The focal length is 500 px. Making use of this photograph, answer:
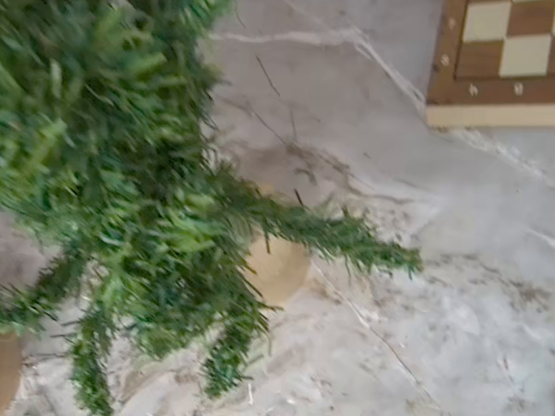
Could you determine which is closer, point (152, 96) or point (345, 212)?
point (152, 96)

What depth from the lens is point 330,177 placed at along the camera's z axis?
428mm

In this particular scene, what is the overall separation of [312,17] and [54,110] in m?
0.363

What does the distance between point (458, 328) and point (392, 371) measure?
0.167 feet

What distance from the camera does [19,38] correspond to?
14.3cm

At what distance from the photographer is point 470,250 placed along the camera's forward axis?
1.245ft

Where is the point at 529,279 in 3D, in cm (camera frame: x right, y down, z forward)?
(16.1, 4.8, 36.3)

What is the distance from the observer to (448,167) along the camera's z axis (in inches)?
15.84

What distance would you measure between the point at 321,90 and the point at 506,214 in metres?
0.171

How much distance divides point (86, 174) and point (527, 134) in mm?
319

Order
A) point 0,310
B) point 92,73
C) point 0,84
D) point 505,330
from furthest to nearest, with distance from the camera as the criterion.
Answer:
point 505,330 → point 0,310 → point 92,73 → point 0,84

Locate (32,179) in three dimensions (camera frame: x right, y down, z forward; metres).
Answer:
(-0.085, -0.010, 0.164)

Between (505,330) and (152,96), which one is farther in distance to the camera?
(505,330)

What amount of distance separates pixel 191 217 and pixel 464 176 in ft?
0.882

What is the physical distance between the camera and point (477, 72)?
0.386m

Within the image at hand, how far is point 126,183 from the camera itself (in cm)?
20.2

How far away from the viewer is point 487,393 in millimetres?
346

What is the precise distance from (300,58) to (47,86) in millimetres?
342

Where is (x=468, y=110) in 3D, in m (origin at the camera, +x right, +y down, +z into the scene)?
(0.125, -0.058, 0.387)

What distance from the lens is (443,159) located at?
405 mm

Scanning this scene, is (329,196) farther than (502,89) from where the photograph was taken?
Yes

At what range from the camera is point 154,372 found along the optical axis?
0.419m

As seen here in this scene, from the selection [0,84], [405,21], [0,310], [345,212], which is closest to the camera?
[0,84]
